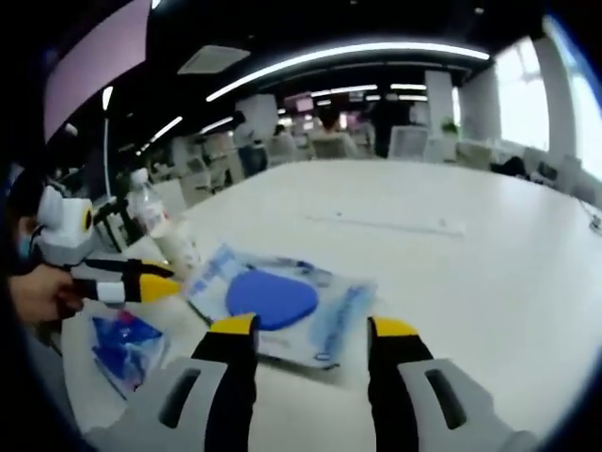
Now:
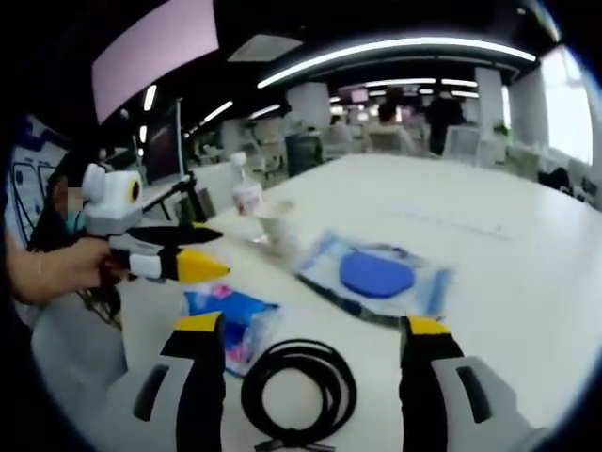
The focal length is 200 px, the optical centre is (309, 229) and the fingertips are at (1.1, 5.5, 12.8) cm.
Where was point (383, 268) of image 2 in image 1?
[280, 289]
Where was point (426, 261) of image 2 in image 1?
[334, 277]
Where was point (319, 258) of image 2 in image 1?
[212, 280]
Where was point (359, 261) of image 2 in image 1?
[253, 281]
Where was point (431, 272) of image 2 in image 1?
[339, 292]
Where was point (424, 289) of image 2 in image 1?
[326, 316]
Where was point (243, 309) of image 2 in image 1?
[137, 336]
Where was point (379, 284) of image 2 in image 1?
[272, 311]
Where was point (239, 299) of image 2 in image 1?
[138, 326]
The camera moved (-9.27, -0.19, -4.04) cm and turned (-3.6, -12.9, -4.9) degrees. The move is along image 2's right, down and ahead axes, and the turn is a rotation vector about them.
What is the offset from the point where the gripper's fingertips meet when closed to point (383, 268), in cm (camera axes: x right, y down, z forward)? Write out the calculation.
Match in image 1: (280, 289)
Lens distortion: too large to triangulate
Estimated depth ≈ 25.4 cm
Right of the camera ≈ 10.0 cm
Down from the camera ≈ 5.3 cm
From the fingertips = (right, down, depth) - fingertips = (10.0, 5.3, 25.4) - (1.1, 5.5, 12.8) = (8.9, -0.2, 12.6) cm
Would closing now pinch that exact spot? no
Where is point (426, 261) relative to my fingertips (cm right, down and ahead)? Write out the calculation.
Match in image 1: (334, 277)
Lens distortion: too large to triangulate
Estimated depth ≈ 24.7 cm
Right of the camera ≈ 16.7 cm
Down from the camera ≈ 4.5 cm
From the fingertips = (right, down, depth) - fingertips = (16.7, 4.5, 24.7) - (1.1, 5.5, 12.8) = (15.6, -1.0, 11.9) cm
Would closing now pinch that exact spot? no
